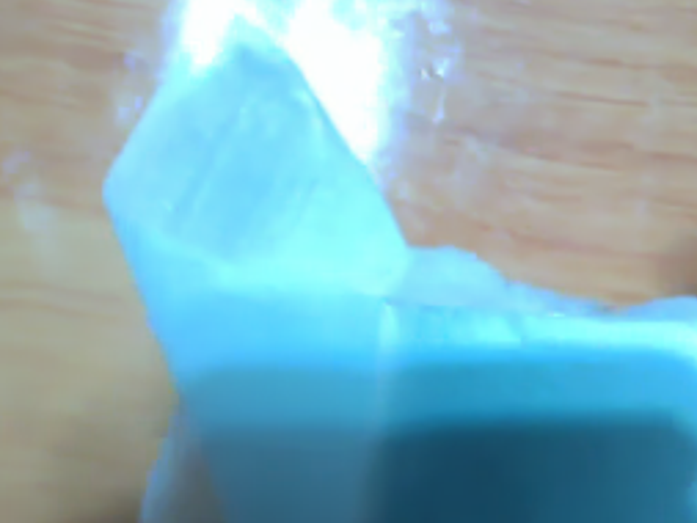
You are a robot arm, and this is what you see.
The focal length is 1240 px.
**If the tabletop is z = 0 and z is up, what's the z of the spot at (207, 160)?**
1.8 in

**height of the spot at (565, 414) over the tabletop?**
2.9 in

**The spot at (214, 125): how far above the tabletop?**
1.7 in

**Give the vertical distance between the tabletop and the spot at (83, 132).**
0.0 in

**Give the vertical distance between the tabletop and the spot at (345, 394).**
2.4 in

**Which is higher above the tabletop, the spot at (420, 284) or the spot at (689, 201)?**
The spot at (420, 284)

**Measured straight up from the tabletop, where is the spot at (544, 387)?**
2.9 in

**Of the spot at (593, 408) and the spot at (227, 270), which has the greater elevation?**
The spot at (593, 408)

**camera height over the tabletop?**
11.8 in

